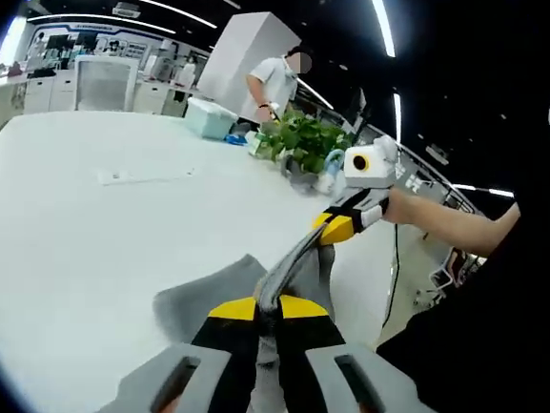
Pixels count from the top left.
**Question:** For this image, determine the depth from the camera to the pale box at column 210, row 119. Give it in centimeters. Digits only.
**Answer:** 75.8

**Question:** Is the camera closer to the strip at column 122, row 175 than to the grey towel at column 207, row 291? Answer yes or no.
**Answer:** no

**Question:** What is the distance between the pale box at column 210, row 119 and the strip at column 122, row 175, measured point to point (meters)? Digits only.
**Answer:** 0.506

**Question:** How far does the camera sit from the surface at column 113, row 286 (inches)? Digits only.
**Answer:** 6.9

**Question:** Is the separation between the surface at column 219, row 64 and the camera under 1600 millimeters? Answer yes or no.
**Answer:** no

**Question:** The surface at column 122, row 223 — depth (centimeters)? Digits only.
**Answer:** 25.9

